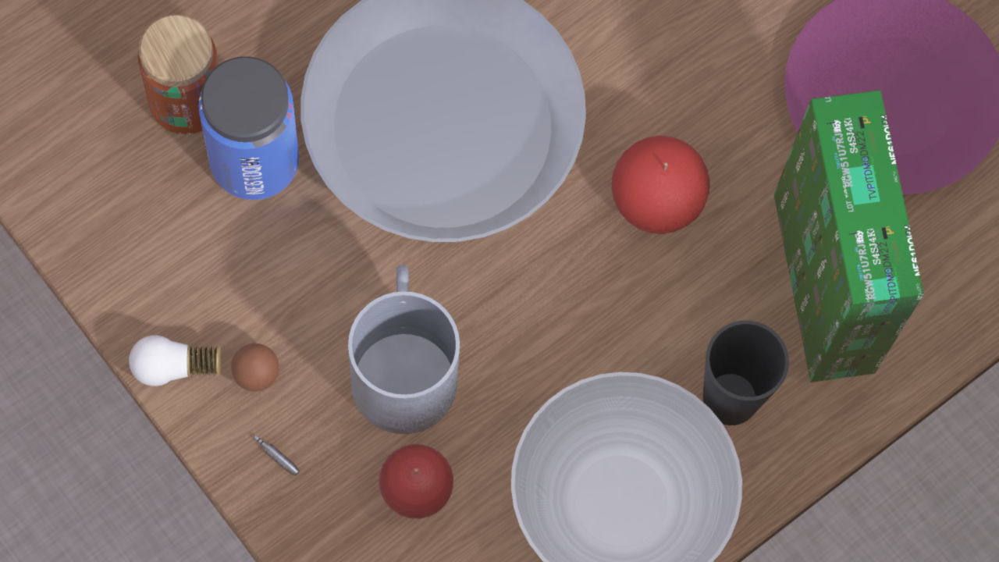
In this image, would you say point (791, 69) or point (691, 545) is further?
point (791, 69)

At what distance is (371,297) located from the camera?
217.5cm

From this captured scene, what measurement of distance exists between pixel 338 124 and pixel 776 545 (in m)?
0.902

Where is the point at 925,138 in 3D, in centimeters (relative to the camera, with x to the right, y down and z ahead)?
(36.6, -12.2, 223.2)

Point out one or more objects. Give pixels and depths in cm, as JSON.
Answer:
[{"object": "jar", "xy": [249, 128], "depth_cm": 206.3}, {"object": "box", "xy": [847, 236], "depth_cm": 197.5}]

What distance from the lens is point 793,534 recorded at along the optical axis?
2881mm

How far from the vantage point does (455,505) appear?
2122 mm

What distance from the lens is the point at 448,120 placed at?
2222 mm

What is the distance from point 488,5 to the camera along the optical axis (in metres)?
2.229

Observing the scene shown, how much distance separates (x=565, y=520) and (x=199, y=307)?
35.4cm

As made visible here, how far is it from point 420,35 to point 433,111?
7.1 centimetres

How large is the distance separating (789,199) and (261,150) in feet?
1.434

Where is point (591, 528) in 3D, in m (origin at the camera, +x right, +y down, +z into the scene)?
(0.075, 0.202, 2.115)

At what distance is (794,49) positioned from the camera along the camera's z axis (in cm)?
223.7

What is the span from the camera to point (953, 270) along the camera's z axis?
220.0cm

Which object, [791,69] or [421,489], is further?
[791,69]

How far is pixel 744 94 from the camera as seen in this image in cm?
224.4
